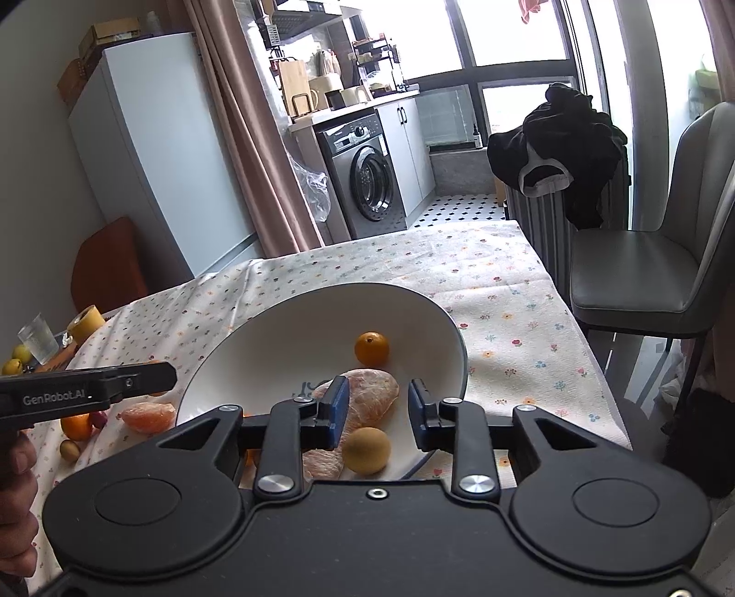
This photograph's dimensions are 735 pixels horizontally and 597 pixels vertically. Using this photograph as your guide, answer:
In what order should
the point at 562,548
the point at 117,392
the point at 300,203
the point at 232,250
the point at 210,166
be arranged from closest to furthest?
the point at 562,548 → the point at 117,392 → the point at 210,166 → the point at 232,250 → the point at 300,203

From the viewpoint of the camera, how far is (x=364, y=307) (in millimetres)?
281

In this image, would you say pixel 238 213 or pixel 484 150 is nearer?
pixel 238 213

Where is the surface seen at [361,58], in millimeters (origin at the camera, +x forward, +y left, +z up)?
(2237, 130, 1961)

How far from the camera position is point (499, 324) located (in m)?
0.26

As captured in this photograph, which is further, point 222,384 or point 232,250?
point 232,250

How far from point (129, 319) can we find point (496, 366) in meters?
0.59

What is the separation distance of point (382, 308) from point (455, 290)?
8.1 centimetres

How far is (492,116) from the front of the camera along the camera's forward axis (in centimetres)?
227.0

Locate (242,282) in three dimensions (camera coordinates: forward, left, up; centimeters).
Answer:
(46.2, 19.3, 2.9)

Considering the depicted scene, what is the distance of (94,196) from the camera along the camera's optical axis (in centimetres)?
102.4

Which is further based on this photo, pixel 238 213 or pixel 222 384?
pixel 238 213

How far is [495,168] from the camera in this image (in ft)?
3.30

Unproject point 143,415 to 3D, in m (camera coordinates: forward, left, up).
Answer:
(0.248, 0.216, -0.104)

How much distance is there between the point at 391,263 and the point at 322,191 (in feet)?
4.01

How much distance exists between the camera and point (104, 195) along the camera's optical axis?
3.213ft

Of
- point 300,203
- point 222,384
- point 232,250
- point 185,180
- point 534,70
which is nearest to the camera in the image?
point 222,384

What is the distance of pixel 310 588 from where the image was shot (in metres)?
0.03

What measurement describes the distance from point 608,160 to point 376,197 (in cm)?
135.3

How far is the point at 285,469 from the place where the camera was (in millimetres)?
61

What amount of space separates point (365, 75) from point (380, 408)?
2.87 m

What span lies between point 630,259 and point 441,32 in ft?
7.66

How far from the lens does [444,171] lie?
2605 millimetres
